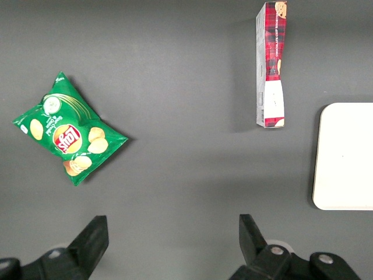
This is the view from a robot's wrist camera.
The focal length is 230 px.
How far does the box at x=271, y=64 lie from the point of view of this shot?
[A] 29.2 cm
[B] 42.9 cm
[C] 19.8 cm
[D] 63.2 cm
B
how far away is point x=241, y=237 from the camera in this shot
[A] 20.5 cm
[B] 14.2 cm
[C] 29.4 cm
B
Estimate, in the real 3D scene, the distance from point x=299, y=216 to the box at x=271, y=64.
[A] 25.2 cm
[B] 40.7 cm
B
